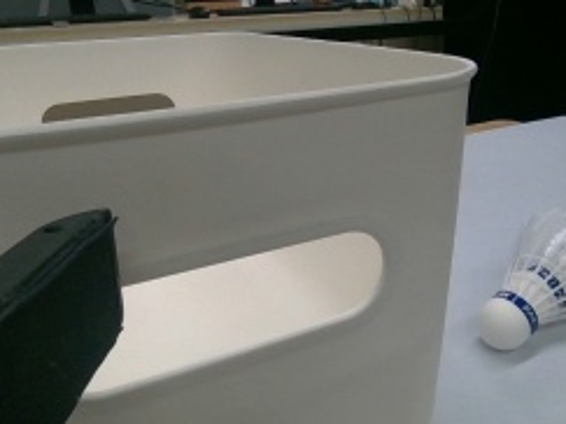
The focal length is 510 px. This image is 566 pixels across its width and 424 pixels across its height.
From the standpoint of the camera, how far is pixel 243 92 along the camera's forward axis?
33.1 cm

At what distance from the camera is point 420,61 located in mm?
175

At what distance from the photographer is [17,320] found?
0.208 ft

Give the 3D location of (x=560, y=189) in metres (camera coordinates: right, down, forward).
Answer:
(0.249, -0.020, 0.441)

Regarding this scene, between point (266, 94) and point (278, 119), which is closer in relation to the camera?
point (278, 119)

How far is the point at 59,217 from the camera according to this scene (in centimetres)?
10.2

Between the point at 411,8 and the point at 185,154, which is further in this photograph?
the point at 411,8

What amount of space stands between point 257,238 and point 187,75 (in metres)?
0.255

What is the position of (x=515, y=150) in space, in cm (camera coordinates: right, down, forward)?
(26.1, -6.9, 55.2)

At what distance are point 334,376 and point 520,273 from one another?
162 mm

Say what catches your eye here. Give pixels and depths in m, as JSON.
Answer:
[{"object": "shuttlecock", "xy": [546, 276], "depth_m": 0.265}, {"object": "bin", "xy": [161, 136], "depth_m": 0.104}]

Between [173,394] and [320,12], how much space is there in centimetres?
165.0

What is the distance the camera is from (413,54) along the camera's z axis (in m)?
0.178

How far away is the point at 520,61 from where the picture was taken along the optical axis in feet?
4.623

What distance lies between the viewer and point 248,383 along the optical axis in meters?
0.138

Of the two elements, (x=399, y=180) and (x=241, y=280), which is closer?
(x=399, y=180)

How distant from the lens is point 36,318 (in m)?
0.067
